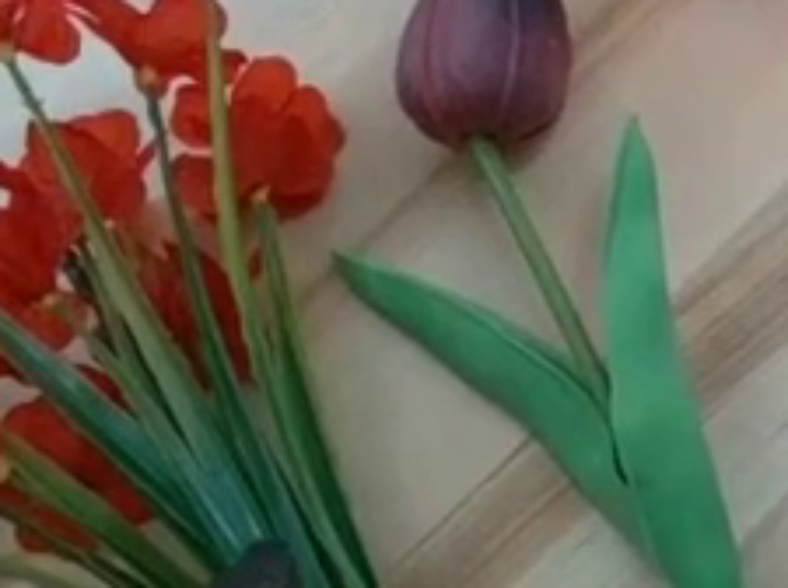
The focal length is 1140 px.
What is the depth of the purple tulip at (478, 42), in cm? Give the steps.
Actual size ≈ 3.4 cm
Opposite edges: (401, 42), (572, 42)
Size in the image = 572 − 401 = 171 px
Distance from the camera = focal length × actual size ÷ size in the image = 1140 × 3.4 ÷ 171 = 22.7 cm
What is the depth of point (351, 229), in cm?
24.4
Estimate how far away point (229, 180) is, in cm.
21.6
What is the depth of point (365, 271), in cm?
23.7
